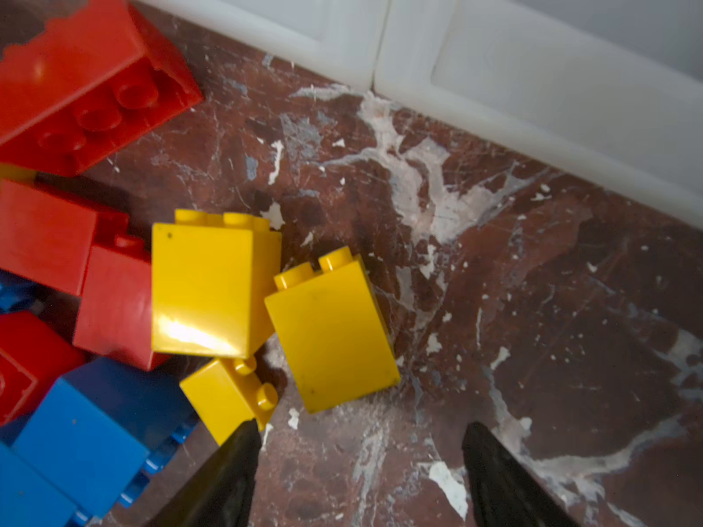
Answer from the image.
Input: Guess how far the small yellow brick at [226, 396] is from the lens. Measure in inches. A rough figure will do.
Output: 4
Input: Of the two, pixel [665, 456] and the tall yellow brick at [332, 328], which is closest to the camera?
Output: tall yellow brick at [332, 328]
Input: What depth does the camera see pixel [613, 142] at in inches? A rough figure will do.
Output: 3
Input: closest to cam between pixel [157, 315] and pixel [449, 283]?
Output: pixel [157, 315]
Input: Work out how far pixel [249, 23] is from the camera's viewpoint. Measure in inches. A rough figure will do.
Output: 3
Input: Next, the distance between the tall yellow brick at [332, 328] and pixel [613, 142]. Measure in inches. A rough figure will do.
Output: 4
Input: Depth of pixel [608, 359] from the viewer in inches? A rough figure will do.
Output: 5
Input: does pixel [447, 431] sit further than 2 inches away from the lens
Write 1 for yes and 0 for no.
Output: 1
